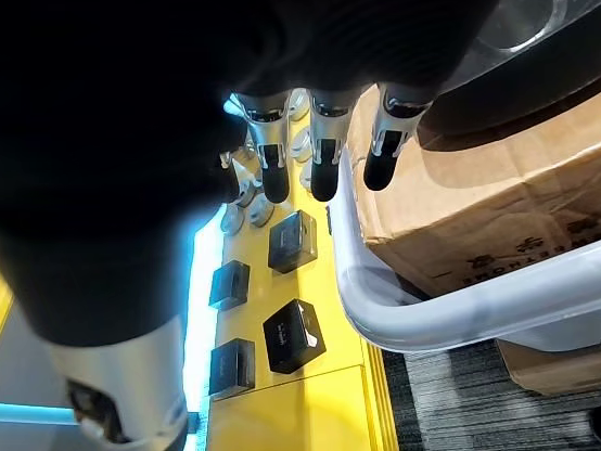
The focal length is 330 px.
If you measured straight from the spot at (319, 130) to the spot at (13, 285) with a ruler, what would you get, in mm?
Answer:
108 mm
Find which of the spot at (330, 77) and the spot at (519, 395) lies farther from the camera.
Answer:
the spot at (519, 395)
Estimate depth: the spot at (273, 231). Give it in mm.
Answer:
758 mm
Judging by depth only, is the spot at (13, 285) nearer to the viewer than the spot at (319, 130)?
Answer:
yes
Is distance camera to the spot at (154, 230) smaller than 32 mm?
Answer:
no
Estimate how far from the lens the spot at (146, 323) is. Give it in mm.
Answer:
66 mm
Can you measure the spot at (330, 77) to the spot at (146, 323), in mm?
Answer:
64 mm
